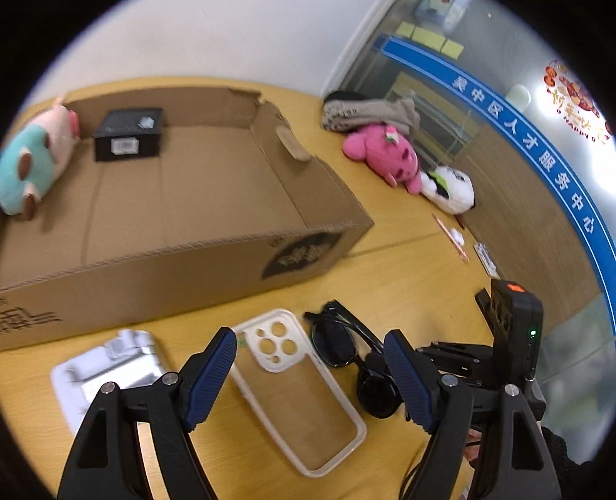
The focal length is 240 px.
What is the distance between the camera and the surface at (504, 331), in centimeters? about 13.1 cm
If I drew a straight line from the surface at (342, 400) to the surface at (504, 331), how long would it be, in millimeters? about 149 mm
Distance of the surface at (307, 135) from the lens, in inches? about 18.9 in
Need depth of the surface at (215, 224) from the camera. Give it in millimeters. about 229 mm
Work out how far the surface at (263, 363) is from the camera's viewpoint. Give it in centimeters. about 17.8 cm
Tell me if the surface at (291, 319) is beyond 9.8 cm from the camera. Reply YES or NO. YES
